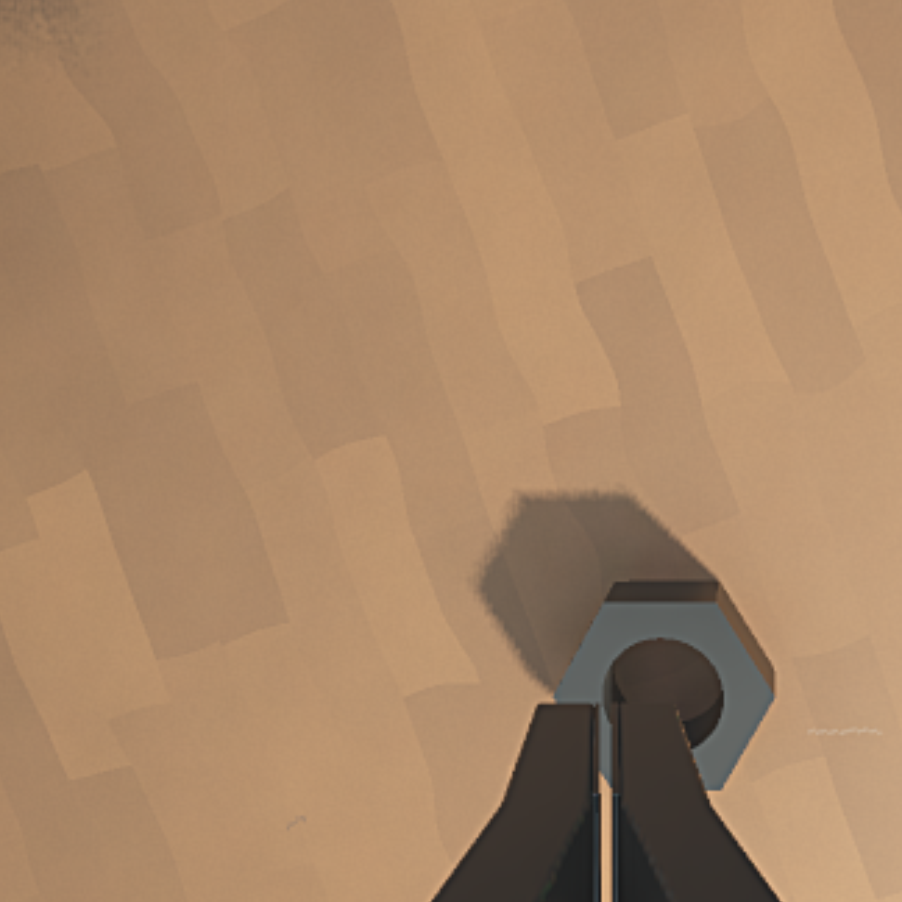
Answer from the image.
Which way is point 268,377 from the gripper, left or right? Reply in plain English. Should be left.
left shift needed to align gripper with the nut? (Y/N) N.
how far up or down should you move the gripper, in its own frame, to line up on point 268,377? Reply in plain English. Just 2.0cm up.
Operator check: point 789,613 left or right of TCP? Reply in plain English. From what I can see, right.
